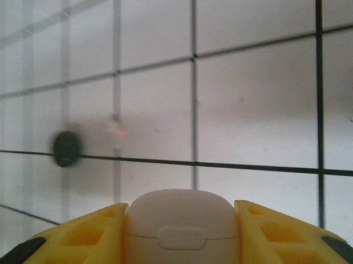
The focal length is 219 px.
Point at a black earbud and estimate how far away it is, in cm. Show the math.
Pixel: (67, 149)
Endpoints: (67, 131), (67, 167)
Size in pixels = 167 - 131 = 36 px
Actual size ≈ 4.6 cm
Depth = focal length * actual size / size in pixels = 219 * 4.6 / 36 = 28.0 cm
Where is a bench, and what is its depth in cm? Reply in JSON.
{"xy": [259, 110], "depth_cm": 17.6}
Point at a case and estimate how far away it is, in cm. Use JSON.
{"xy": [182, 233], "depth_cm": 7.7}
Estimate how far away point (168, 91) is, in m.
0.219
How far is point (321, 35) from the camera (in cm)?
15.5
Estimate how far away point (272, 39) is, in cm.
17.1
